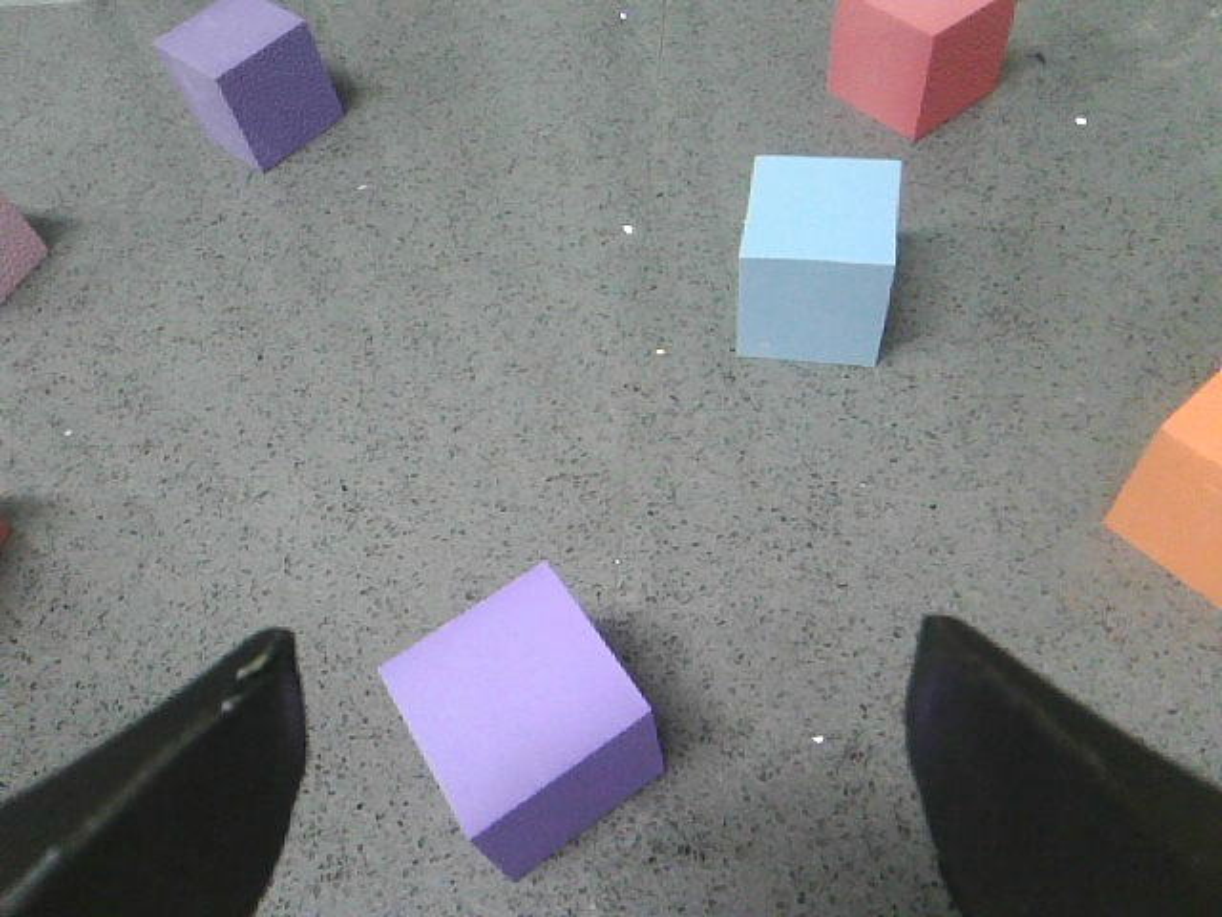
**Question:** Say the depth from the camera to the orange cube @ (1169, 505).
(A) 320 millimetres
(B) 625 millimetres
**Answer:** A

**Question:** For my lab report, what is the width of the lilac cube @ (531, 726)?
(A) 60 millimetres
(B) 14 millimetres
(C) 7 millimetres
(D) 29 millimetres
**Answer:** A

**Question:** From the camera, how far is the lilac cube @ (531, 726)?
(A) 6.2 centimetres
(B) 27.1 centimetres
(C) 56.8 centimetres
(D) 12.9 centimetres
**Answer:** B

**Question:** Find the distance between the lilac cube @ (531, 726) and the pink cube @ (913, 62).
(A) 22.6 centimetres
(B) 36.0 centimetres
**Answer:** B

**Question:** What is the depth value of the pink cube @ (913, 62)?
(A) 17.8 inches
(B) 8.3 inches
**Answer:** A

